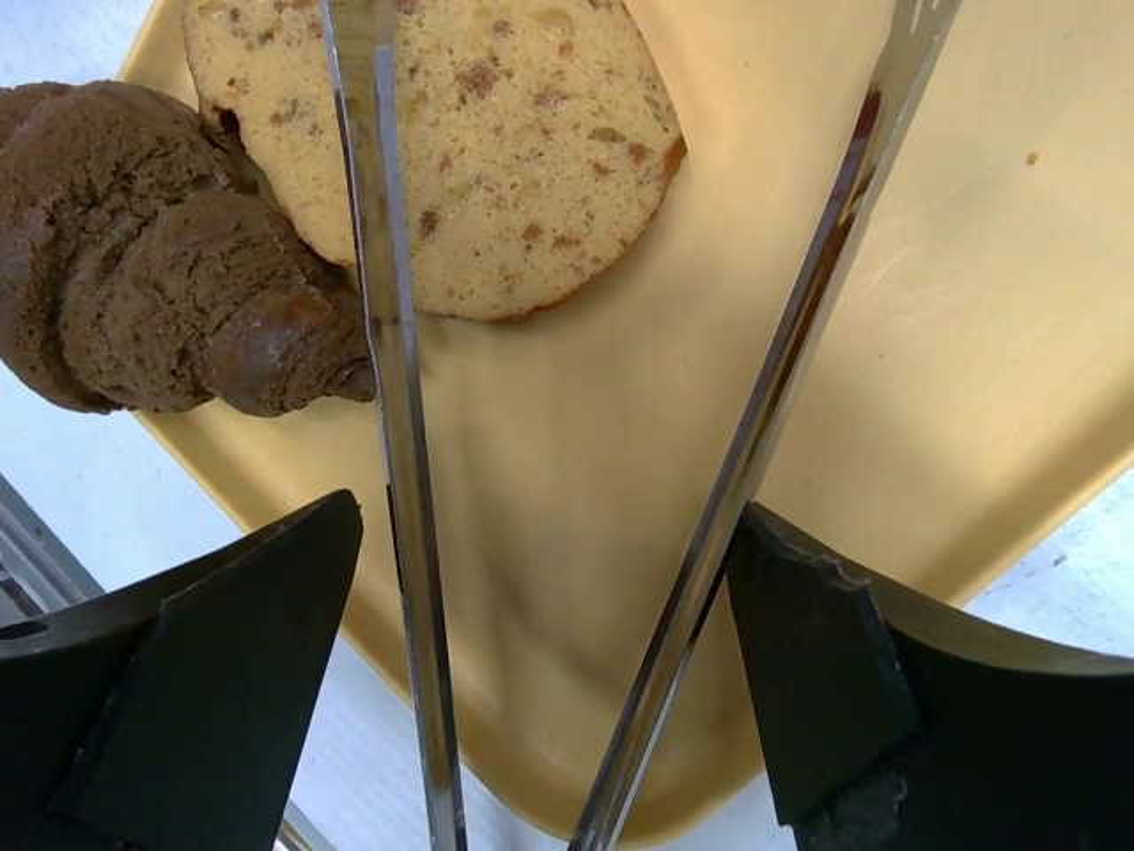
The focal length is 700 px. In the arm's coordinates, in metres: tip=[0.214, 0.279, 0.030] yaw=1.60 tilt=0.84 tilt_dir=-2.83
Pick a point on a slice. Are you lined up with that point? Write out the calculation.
Slice: at (544, 149)
Going straight down, the gripper lands at: (559, 501)
Error right in the image ≈ 0.005 m, after correcting for the viewing angle (in raw pixels, the point is left of the landing spot)
Error up in the image ≈ 0.072 m
Image right, in the arm's axes = (cos(yaw), sin(yaw)) = (cos(1.60), sin(1.60)) = (-0.029, 1.000)
Image up, in the arm's axes = (-sin(yaw), cos(yaw)) = (-1.000, -0.029)
Move = error right × image right + error up × image up = 0.005 × (-0.029, 1.000) + 0.072 × (-1.000, -0.029) = (-0.072, 0.003) m
New position = tip + move = (0.214, 0.279) + (-0.072, 0.003) = (0.142, 0.282) m
Length of the move = √((-0.072)² + 0.003²) = 0.072 m
Lined up (within 0.02 m)? 0.072 ≥ 0.02, so no
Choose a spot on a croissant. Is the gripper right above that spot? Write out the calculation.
Croissant: at (160, 291)
Going straight down, the gripper lands at: (559, 501)
Error right in the image ≈ -0.068 m
Error up in the image ≈ 0.046 m
Image right, in the arm's axes = (cos(yaw), sin(yaw)) = (cos(1.60), sin(1.60)) = (-0.029, 1.000)
Image up, in the arm's axes = (-sin(yaw), cos(yaw)) = (-1.000, -0.029)
Move = error right × image right + error up × image up = -0.068 × (-0.029, 1.000) + 0.046 × (-1.000, -0.029) = (-0.044, -0.069) m
New position = tip + move = (0.214, 0.279) + (-0.044, -0.069) = (0.170, 0.210) m
Length of the move = √((-0.044)² + (-0.069)²) = 0.082 m
Lined up (within 0.02 m)? 0.082 ≥ 0.02, so no
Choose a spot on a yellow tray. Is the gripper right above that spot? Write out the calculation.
Yellow tray: at (966, 408)
Going straight down, the gripper lands at: (559, 501)
Error right in the image ≈ 0.085 m
Error up in the image ≈ 0.024 m
Image right, in the arm's axes = (cos(yaw), sin(yaw)) = (cos(1.60), sin(1.60)) = (-0.029, 1.000)
Image up, in the arm's axes = (-sin(yaw), cos(yaw)) = (-1.000, -0.029)
Move = error right × image right + error up × image up = 0.085 × (-0.029, 1.000) + 0.024 × (-1.000, -0.029) = (-0.026, 0.084) m
New position = tip + move = (0.214, 0.279) + (-0.026, 0.084) = (0.188, 0.363) m
Length of the move = √((-0.026)² + 0.084²) = 0.088 m
Lined up (within 0.02 m)? 0.088 ≥ 0.02, so no
